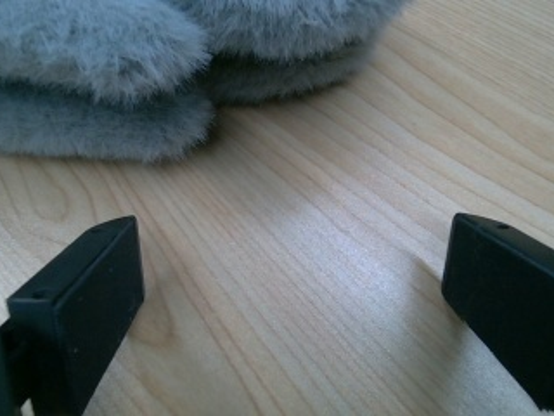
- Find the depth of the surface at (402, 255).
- ~109 mm
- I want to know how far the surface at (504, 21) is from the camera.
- ~161 mm
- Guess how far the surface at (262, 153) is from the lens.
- ~124 mm
